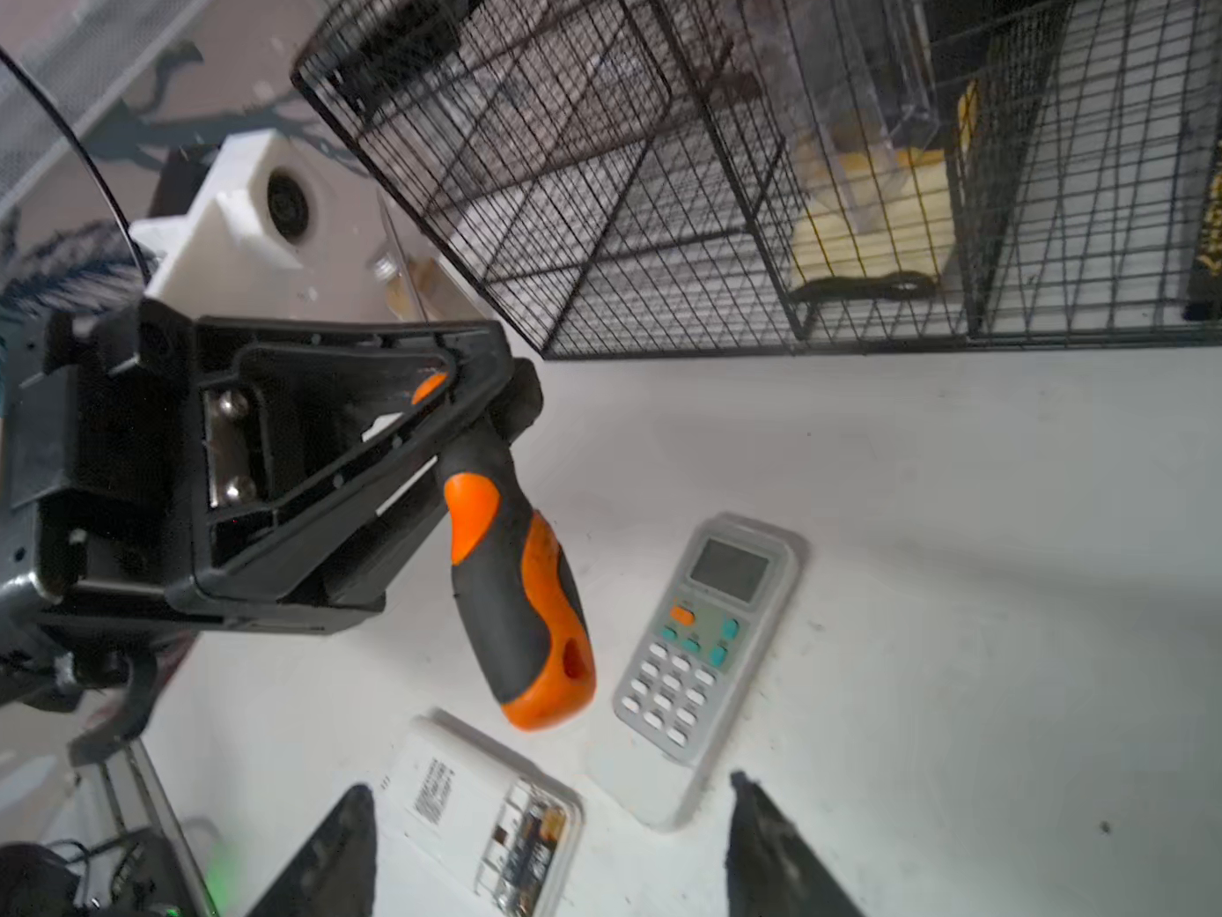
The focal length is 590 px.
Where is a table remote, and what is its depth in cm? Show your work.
Pixel: (677, 696)
Edge pixels: (636, 642), (744, 692)
Span in pixels = √((744 - 636)² + (692 - 642)²) = 119 px
True span ≈ 5.6 cm
Distance = focal length × true span / span in pixels = 590 × 5.6 / 119 = 27.8 cm
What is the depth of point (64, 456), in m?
0.119
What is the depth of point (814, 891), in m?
0.070
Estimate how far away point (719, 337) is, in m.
0.387
